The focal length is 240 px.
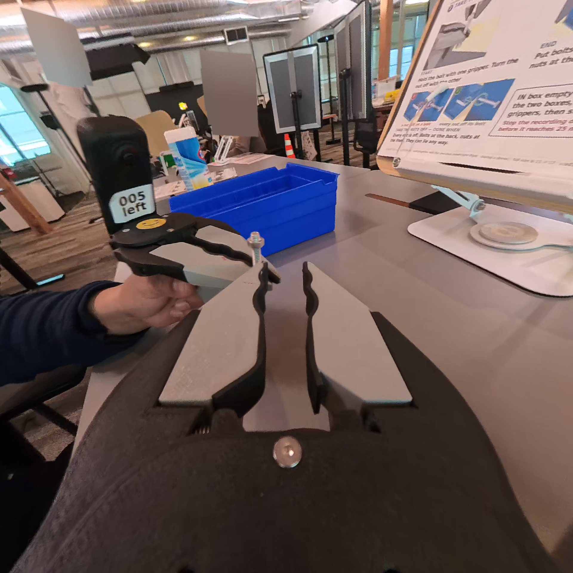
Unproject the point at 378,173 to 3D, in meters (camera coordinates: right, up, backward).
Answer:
(0.273, 0.336, -0.715)

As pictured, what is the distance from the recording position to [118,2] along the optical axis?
3803 mm

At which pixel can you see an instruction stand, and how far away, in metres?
(483, 235), 0.344 metres

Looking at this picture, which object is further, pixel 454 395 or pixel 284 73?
pixel 284 73

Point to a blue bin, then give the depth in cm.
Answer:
[257,204], 36.8 cm

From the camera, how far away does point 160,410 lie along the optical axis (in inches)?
2.39

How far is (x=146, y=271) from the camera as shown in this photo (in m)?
0.181

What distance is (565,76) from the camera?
20.1 cm

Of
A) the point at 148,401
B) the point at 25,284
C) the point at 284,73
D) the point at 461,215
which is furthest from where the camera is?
the point at 25,284

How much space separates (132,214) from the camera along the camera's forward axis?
225mm

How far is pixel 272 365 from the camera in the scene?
0.814 ft

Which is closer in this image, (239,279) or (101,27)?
(239,279)

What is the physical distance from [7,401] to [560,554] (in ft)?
2.007

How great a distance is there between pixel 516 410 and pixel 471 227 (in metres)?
0.299

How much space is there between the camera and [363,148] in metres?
2.748

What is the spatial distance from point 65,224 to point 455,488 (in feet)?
19.542

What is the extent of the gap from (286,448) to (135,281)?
0.808 feet

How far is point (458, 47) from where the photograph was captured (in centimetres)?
27.9

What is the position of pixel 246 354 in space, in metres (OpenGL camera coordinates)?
(-0.013, -0.022, -0.076)
